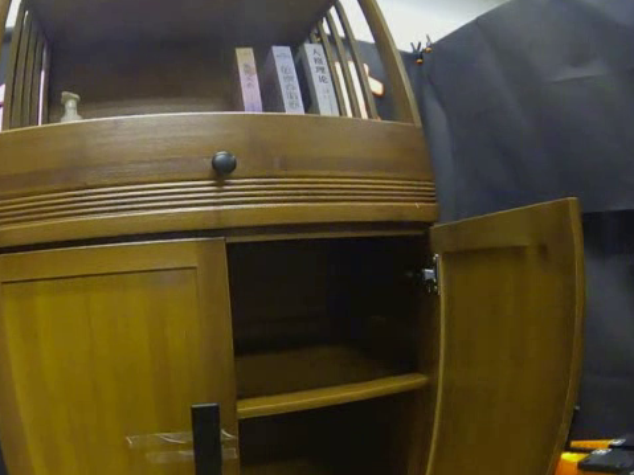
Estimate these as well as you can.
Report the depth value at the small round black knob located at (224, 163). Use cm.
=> 41.8 cm from the camera.
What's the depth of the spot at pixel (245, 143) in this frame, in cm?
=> That's 44.7 cm.
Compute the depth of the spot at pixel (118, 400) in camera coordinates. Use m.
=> About 0.360 m.
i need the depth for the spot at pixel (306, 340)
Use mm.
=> Approximately 783 mm.
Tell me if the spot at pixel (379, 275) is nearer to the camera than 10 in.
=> no
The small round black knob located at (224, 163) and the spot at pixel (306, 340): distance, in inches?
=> It comes to 19.0 in.
